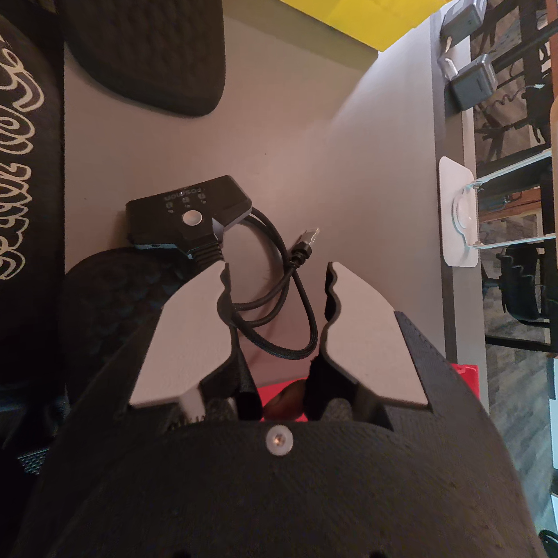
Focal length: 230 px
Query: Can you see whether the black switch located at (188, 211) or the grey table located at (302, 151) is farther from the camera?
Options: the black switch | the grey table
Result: the grey table
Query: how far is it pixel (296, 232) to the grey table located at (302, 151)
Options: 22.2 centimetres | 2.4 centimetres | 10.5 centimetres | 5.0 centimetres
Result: 10.5 centimetres
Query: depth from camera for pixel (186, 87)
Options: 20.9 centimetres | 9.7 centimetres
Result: 20.9 centimetres
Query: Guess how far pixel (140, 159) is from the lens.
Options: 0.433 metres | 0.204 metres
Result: 0.204 metres
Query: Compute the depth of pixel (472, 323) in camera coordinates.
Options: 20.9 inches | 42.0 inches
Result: 20.9 inches
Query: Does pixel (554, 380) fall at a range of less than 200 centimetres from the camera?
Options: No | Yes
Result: No
